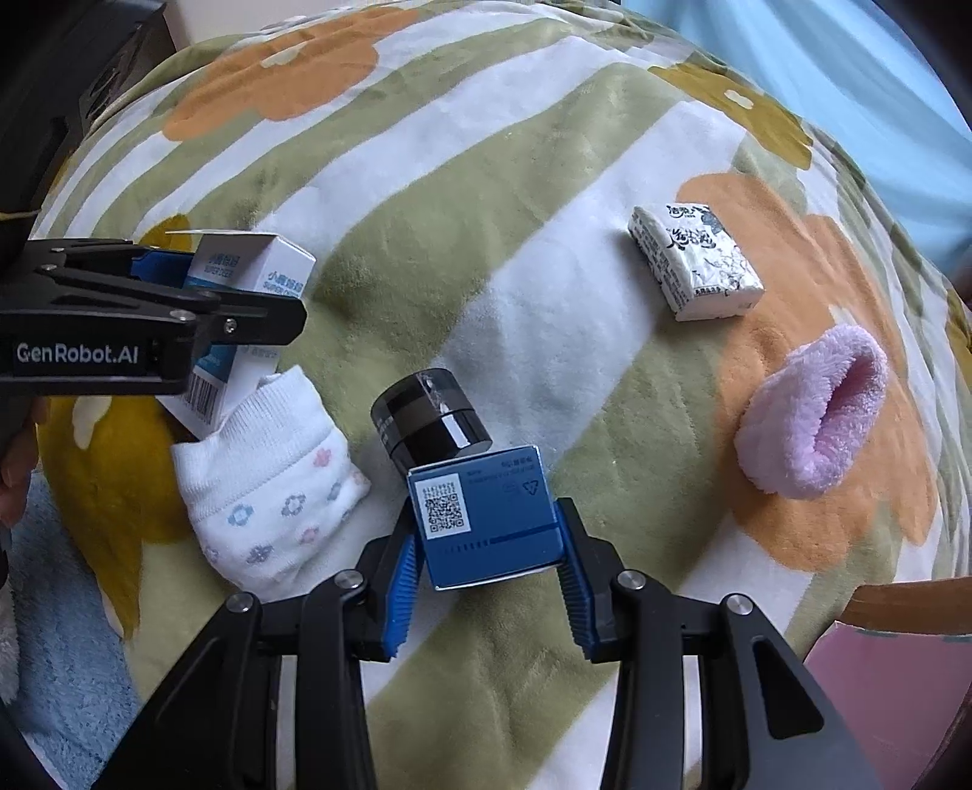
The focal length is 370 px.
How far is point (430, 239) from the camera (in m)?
0.15
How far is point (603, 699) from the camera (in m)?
0.11
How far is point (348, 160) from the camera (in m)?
0.18
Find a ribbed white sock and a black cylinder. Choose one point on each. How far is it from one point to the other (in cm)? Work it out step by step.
Ribbed white sock: at (274, 481), depth ≈ 9.9 cm
Black cylinder: at (426, 420), depth ≈ 12.1 cm
Difference across the image ≈ 4.8 cm
Depth difference = 12.1 − 9.9 = 2.2 cm
Straight-line distance = √(difference across the image² + depth difference²) = √(4.8² + 2.2²) = 5.3 cm
